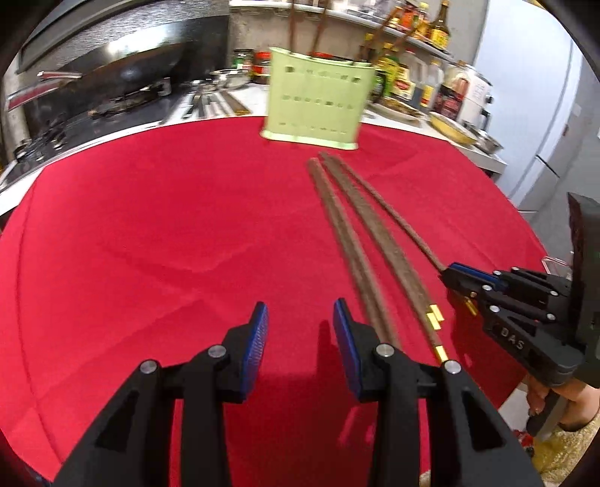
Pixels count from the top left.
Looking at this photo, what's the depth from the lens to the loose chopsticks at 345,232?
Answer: Around 19.9 cm.
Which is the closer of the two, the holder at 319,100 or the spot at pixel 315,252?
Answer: The spot at pixel 315,252 is nearer.
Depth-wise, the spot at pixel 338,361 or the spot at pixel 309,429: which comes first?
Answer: the spot at pixel 309,429
